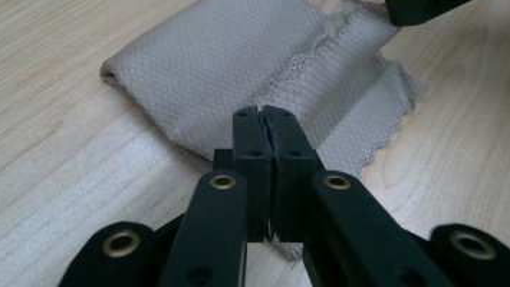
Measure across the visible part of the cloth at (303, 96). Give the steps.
Real size ≈ 12.1 cm
Edges: (198, 0), (371, 158)
Apparent size = √((371 - 198)² + (158 - 0)²) = 234 px
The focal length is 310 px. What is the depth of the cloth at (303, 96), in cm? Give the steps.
Distance from the camera = focal length · real size / apparent size = 310 · 12.1 / 234 = 16.0 cm
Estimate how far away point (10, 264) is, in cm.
11.0
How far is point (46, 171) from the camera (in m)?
0.128
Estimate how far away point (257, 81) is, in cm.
14.9
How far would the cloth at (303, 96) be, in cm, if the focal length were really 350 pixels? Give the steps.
Distance from the camera = focal length · real size / apparent size = 350 · 12.1 / 234 = 18.1 cm
